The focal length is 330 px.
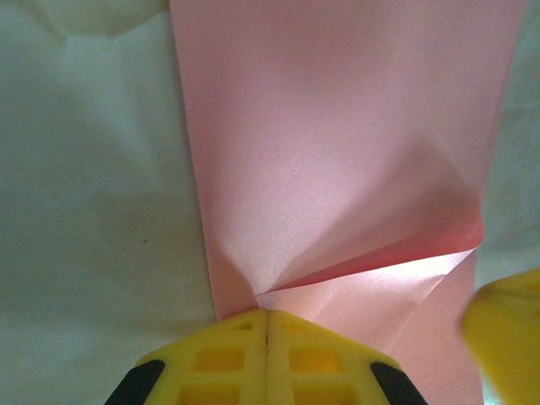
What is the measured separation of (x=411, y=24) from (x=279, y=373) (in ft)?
0.276

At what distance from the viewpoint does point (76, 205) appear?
64mm

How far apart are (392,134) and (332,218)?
0.028 meters

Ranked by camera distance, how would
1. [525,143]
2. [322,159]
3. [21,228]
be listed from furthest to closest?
[525,143]
[322,159]
[21,228]

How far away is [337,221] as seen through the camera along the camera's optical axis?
93 mm

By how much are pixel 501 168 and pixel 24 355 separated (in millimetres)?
148

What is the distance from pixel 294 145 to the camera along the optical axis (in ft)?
0.258

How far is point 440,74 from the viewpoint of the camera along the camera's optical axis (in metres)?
0.089

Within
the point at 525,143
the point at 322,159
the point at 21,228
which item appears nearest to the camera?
the point at 21,228

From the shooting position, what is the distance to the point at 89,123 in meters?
0.060

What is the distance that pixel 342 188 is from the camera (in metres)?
0.089

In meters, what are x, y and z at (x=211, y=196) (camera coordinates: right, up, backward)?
(-0.012, 0.002, -0.074)

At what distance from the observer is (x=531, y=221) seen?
13.5 centimetres

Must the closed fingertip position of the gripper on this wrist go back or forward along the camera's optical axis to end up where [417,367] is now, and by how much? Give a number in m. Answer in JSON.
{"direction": "forward", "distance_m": 0.042}

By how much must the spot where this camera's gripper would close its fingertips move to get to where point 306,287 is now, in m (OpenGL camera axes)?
(0.011, 0.011, -0.002)

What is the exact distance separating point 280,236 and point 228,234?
15 mm

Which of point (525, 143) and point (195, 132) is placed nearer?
point (195, 132)

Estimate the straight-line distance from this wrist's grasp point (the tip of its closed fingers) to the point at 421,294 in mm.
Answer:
62

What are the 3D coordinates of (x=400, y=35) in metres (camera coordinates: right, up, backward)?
(0.033, 0.041, -0.080)

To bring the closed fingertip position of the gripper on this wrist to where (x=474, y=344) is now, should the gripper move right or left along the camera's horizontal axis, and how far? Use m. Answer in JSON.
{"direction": "right", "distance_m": 0.054}

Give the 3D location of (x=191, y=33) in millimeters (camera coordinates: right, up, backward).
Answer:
(-14, 32, -62)

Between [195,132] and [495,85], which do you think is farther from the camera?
[495,85]

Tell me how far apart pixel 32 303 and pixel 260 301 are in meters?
0.052

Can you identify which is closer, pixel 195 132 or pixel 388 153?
pixel 195 132

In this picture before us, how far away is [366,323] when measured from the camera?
11.3 centimetres

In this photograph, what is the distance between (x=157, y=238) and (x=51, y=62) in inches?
1.49

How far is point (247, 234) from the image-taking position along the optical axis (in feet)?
0.268
